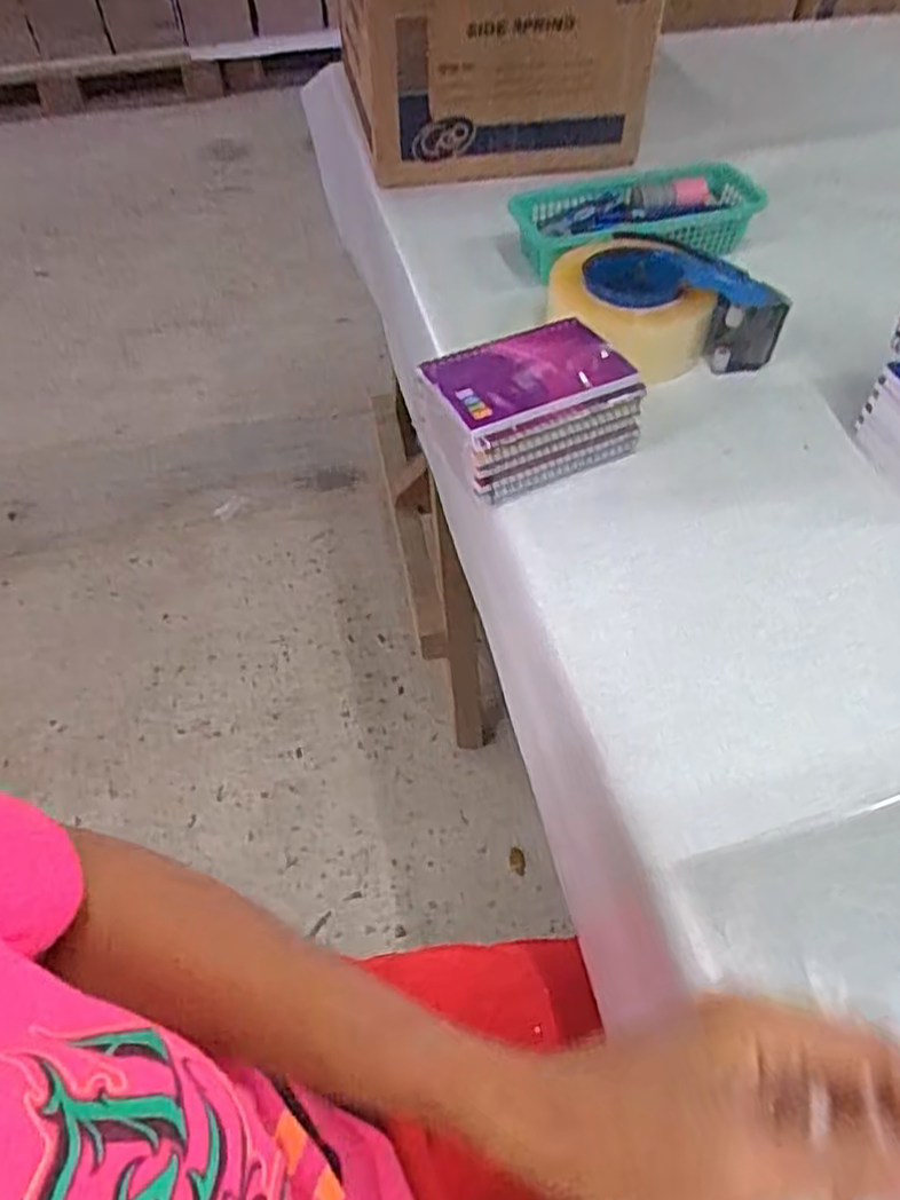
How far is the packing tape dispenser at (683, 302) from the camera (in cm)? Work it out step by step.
Opposite edges: (548, 276), (773, 353)
True span ≈ 18.5 cm
Apparent span = sqrt((773 - 548)^2 + (353 - 276)^2) = 238 px
Focal length ≈ 800 px
Distance from the camera = focal length * true span / apparent span = 800 * 18.5 / 238 = 62.2 cm
